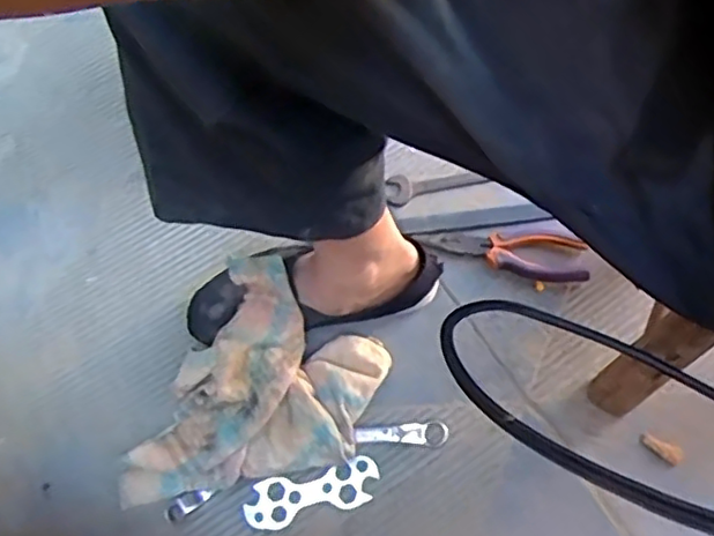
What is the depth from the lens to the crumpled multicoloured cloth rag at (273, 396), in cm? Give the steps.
Edges: (263, 254), (129, 508)
Physical size across the view ~ 26.9 cm
Apparent size = sqrt((263 - 129)**2 + (508 - 254)**2) = 287 px
Focal length ~ 700 px
Distance from the camera = focal length * physical size / apparent size = 700 * 26.9 / 287 = 65.6 cm
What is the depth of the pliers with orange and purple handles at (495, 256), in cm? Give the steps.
Edges: (421, 242), (576, 242)
Physical size across the view ~ 16.3 cm
Apparent size = 576 - 421 = 155 px
Distance from the camera = focal length * physical size / apparent size = 700 * 16.3 / 155 = 73.6 cm
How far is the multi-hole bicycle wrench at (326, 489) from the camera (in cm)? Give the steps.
Edges: (242, 513), (379, 474)
Physical size across the view ~ 13.5 cm
Apparent size = sqrt((379 - 242)**2 + (513 - 474)**2) = 142 px
Distance from the camera = focal length * physical size / apparent size = 700 * 13.5 / 142 = 66.5 cm
